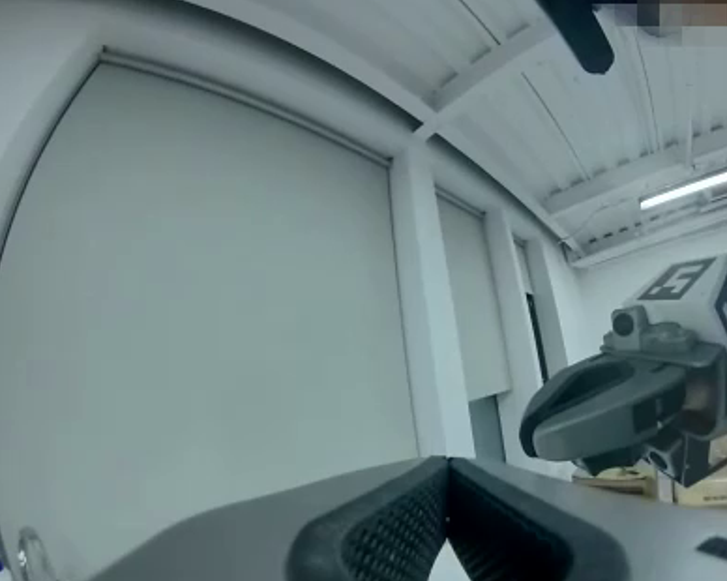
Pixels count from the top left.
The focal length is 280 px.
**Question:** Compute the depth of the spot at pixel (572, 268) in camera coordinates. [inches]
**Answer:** Depth: 109.5 inches.

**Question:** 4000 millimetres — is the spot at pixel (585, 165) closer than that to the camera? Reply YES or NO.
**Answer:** YES

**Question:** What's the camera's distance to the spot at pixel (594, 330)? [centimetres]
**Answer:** Maybe 252.9 centimetres.

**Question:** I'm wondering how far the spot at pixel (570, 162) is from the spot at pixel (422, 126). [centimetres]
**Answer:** That's roughly 129.8 centimetres.

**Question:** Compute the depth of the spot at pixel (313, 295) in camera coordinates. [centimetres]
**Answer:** 114.0 centimetres, roughly.

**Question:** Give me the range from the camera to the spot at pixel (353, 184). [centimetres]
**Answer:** It's roughly 144.9 centimetres from the lens.

